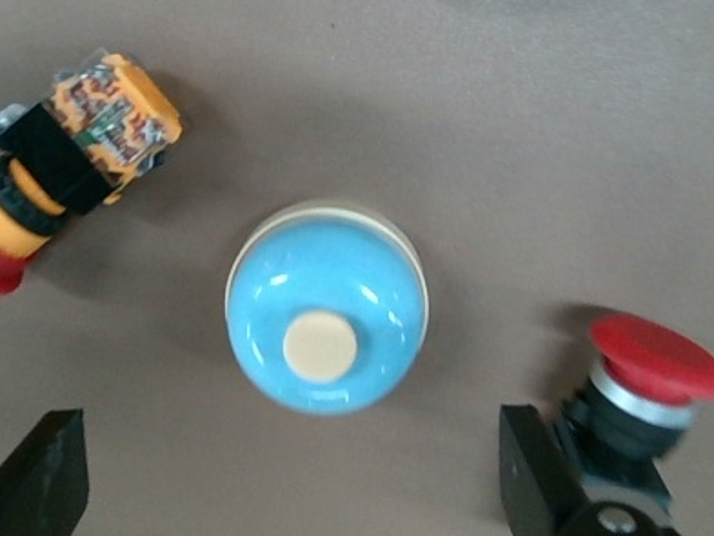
| fingertips to the red push button located at (x=651, y=360) | 0.10 m |
